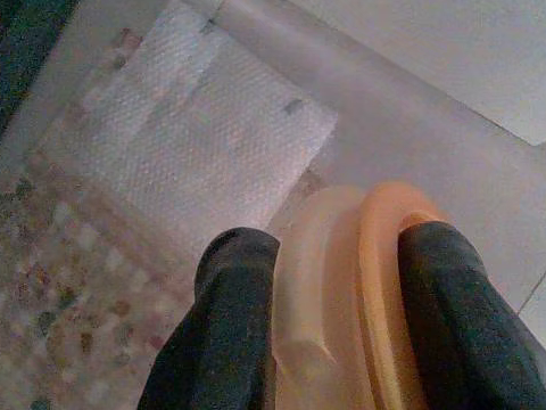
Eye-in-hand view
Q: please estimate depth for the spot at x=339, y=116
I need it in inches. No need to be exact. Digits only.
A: 24
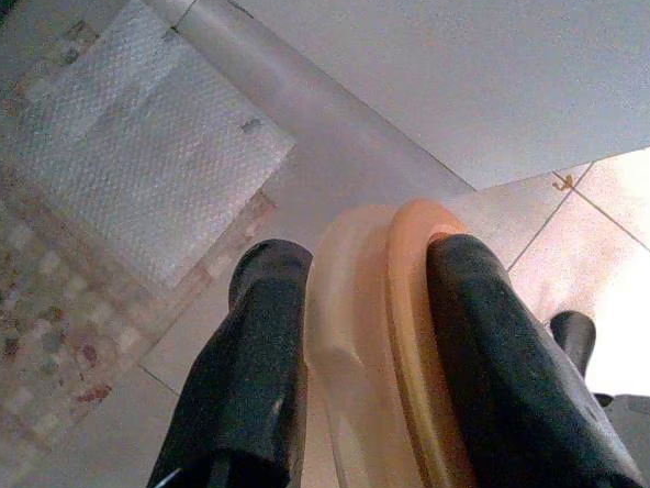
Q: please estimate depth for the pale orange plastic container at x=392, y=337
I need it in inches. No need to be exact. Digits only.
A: 3
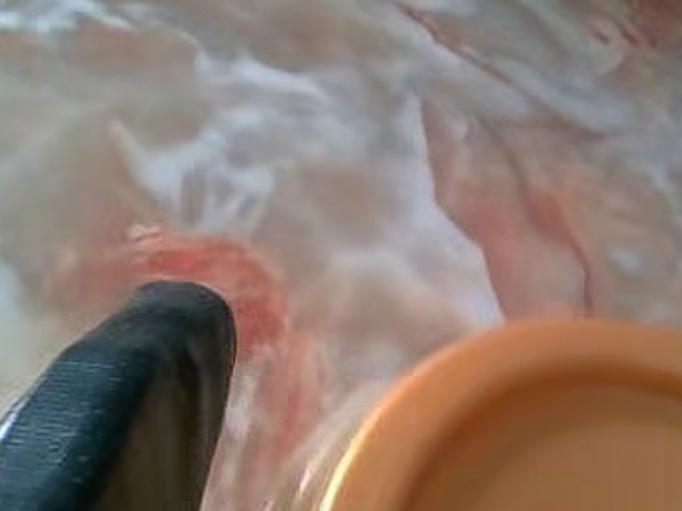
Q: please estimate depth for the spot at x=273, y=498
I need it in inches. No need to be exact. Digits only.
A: 6
